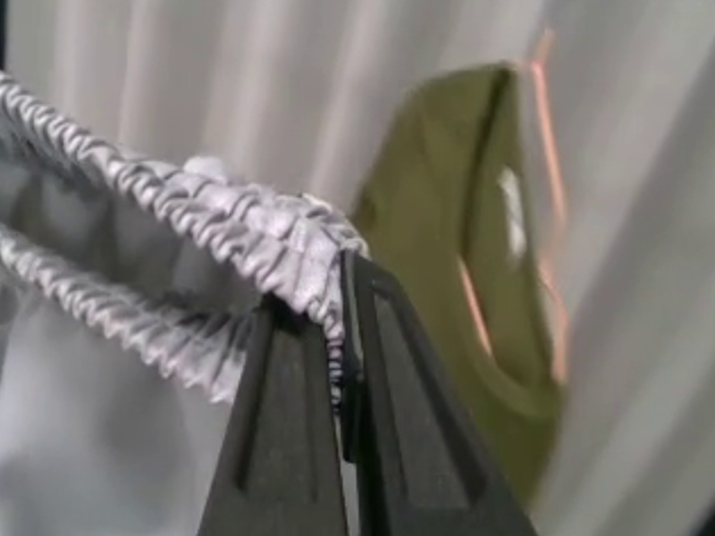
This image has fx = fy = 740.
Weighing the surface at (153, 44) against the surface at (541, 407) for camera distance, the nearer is the surface at (541, 407).
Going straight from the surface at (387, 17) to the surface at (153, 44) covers 17.1 inches.
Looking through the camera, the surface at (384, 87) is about 43.8 inches away.
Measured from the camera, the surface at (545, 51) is 39.4 inches away.
